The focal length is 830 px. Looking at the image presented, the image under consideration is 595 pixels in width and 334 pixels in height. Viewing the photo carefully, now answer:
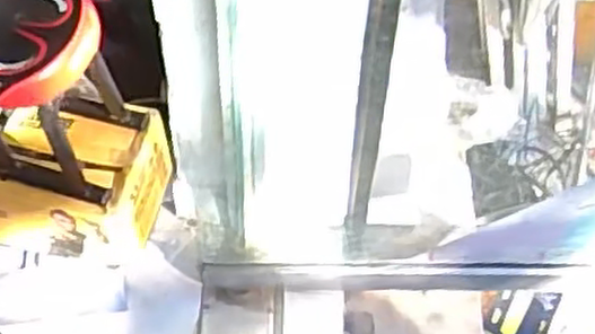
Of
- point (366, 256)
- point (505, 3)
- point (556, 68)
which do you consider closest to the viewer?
point (366, 256)

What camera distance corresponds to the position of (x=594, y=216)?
1321 millimetres

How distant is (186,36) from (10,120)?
300 millimetres

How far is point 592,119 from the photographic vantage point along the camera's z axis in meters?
1.969

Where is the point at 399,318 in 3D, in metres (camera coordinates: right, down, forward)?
(0.196, 0.294, 1.643)

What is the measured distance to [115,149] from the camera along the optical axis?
1.245 m

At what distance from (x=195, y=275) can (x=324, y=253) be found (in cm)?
25.9

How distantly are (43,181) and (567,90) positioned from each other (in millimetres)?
1312

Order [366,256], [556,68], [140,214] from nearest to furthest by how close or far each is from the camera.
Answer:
[140,214], [366,256], [556,68]

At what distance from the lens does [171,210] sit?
1598 millimetres

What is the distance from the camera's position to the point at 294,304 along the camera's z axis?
1466mm

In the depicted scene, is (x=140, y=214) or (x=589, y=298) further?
(x=589, y=298)

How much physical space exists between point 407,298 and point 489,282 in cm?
23.1

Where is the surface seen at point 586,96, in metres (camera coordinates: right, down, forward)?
(0.694, -0.171, 2.043)

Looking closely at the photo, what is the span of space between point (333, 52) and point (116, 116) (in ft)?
1.194

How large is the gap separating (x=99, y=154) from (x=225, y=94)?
0.689ft

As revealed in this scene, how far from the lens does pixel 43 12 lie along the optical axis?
100.8cm

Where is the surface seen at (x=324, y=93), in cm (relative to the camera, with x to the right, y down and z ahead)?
(4.5, -12.5, 140.6)

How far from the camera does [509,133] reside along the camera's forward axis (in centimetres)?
189.8

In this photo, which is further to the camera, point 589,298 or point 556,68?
point 556,68

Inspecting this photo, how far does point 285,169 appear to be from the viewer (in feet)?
4.839

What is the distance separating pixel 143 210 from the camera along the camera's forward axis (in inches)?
49.64
